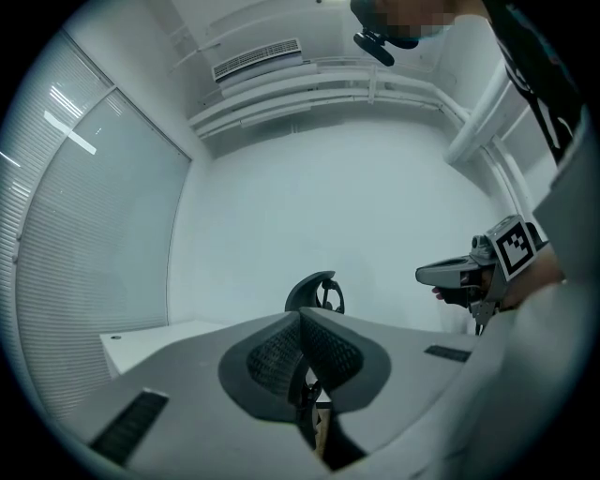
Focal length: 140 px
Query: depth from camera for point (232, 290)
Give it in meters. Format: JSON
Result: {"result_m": 1.030}
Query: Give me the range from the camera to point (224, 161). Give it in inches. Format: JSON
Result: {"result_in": 59.1}
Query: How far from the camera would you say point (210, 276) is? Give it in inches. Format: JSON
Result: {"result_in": 43.4}
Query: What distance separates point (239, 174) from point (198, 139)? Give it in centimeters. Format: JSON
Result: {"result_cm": 77.6}
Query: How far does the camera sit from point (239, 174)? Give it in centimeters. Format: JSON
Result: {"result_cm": 136.4}
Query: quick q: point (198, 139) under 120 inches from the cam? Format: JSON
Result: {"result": true}
